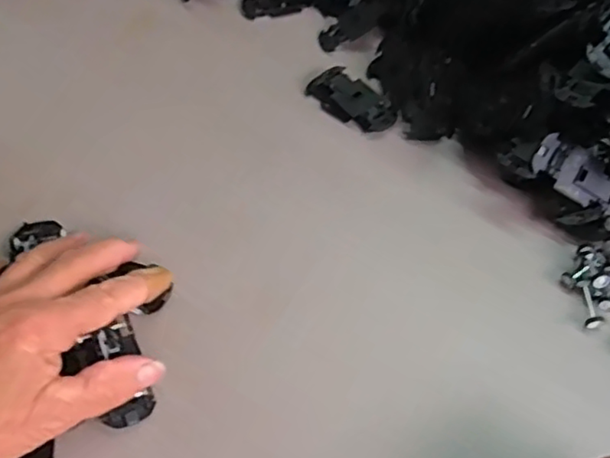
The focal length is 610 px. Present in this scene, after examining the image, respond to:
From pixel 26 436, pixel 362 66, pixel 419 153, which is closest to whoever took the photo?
pixel 26 436

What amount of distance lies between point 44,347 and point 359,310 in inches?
6.78

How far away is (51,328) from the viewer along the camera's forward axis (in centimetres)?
30.1

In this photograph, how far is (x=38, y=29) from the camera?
0.489m

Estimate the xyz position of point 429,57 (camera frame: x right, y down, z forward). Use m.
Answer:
(0.087, -0.118, 0.423)

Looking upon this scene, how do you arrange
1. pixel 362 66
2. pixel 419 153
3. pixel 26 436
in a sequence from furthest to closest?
pixel 362 66 → pixel 419 153 → pixel 26 436

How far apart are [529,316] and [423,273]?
0.068 metres

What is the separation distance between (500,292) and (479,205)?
64 millimetres

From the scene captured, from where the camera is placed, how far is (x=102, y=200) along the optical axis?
403 millimetres

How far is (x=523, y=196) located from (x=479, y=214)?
0.104 ft

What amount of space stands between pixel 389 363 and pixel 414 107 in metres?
0.181

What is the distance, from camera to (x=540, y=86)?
368mm

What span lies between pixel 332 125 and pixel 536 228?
157 millimetres

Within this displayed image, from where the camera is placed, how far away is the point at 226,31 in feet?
1.621

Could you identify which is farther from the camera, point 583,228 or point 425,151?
point 425,151

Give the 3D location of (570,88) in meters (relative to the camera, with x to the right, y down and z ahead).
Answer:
(0.161, -0.085, 0.364)

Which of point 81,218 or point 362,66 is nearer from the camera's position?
point 81,218

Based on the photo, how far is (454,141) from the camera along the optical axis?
42.3 centimetres

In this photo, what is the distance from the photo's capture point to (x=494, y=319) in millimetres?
352

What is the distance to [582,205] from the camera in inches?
14.19

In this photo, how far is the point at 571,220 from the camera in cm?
36.4

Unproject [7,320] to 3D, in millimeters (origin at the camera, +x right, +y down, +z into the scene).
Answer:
(-139, 43, 295)

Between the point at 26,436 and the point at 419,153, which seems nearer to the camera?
the point at 26,436
